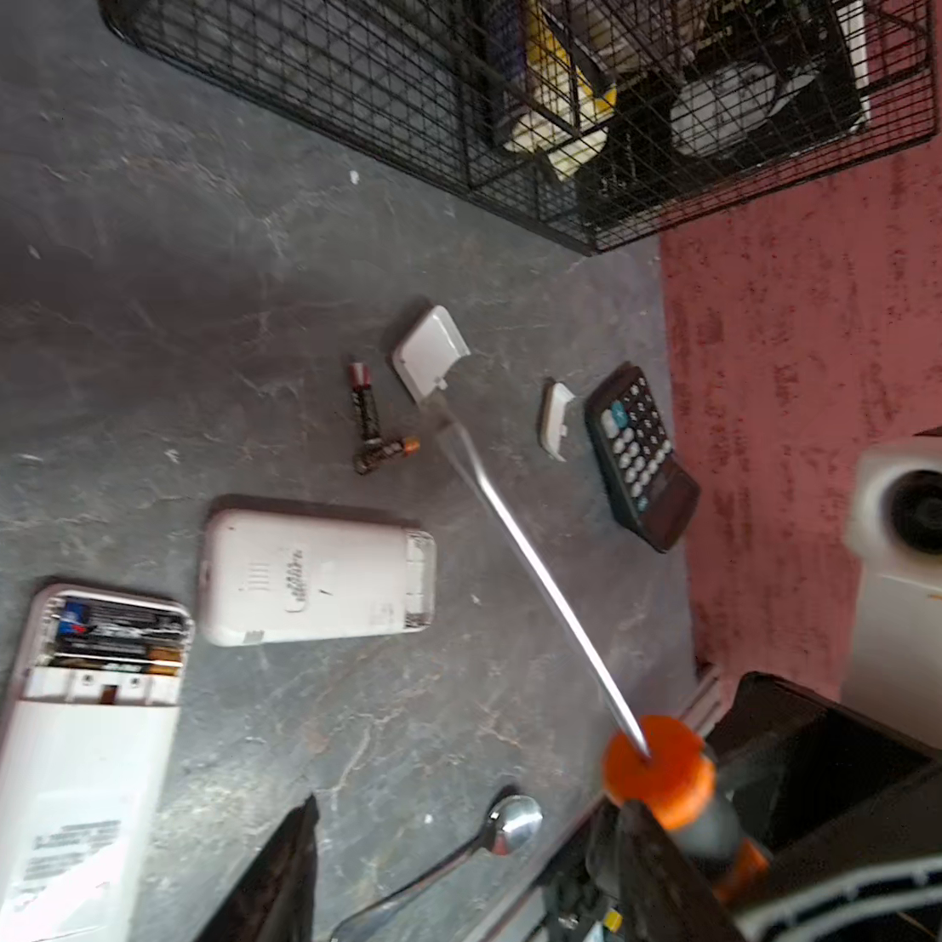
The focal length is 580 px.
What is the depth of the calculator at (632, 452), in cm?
52.6
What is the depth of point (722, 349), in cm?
68.4
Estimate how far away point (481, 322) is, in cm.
40.1
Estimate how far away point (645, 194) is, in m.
0.47
